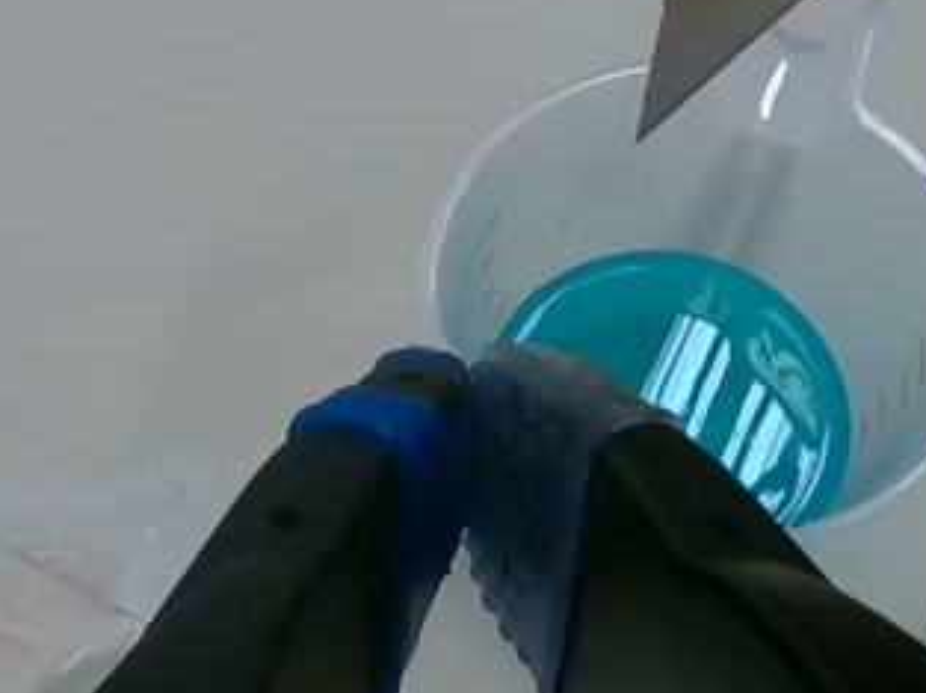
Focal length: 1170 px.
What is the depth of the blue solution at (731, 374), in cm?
25.0
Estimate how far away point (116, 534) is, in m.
0.282
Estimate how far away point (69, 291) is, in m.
0.309
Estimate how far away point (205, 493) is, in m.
0.283
